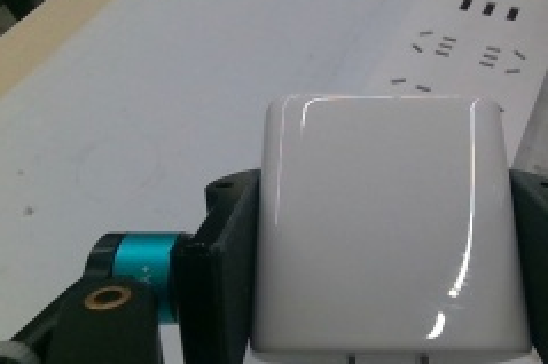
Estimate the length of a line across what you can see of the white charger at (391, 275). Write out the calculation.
Physical size ~ 4.9 cm
Endpoints: (257, 275), (519, 275)
Size in the image = 519 - 257 = 262 px
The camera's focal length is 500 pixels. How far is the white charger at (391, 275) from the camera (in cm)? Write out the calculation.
Depth = focal length * physical size / size in the image = 500 * 4.9 / 262 = 9.4 cm
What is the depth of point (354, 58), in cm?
32.3
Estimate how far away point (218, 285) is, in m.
0.076
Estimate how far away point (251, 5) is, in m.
0.367
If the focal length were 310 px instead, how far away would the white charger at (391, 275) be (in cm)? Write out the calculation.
Depth = focal length * physical size / size in the image = 310 * 4.9 / 262 = 5.8 cm
